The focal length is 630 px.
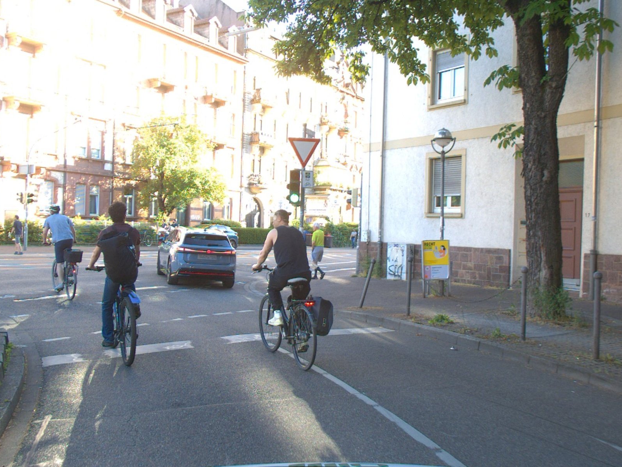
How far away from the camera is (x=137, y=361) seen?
671cm

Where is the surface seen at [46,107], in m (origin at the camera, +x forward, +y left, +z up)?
(38.72, 16.40, 7.44)

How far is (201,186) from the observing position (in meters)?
42.2

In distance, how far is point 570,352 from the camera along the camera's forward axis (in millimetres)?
8196

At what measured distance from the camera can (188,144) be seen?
43.5 metres

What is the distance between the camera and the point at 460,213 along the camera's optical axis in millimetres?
17384

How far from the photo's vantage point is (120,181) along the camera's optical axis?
45128 mm

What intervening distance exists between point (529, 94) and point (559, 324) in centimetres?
370

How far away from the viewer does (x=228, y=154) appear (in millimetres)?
55687

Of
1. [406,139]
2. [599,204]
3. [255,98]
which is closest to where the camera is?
[599,204]

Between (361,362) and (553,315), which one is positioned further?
(553,315)

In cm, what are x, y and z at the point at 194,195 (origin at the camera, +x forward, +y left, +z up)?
(4396, 814, 251)

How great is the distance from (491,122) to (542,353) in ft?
31.5

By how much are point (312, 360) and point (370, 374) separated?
830 millimetres

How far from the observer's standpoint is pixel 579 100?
14343 millimetres

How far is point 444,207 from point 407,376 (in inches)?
459

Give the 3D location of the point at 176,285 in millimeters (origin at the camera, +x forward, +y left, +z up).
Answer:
(16883, 3632, -1343)

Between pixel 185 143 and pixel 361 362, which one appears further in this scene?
pixel 185 143

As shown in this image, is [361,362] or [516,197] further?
[516,197]

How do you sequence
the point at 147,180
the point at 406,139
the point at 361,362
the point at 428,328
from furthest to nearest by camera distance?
the point at 147,180 → the point at 406,139 → the point at 428,328 → the point at 361,362

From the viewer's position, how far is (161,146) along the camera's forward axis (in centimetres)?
4214

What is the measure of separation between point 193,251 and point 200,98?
37788mm

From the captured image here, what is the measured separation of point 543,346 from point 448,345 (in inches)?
51.5
